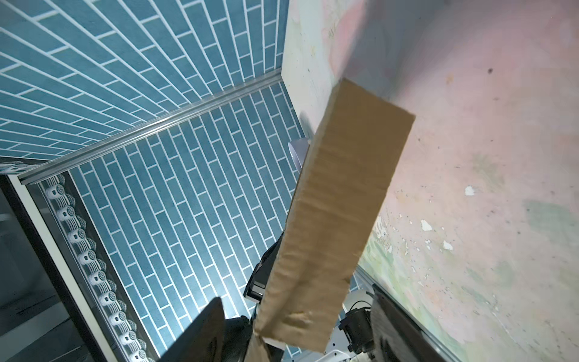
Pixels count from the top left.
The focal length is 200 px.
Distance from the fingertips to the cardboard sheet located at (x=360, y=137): 3.6 in.
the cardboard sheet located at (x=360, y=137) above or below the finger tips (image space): Above.
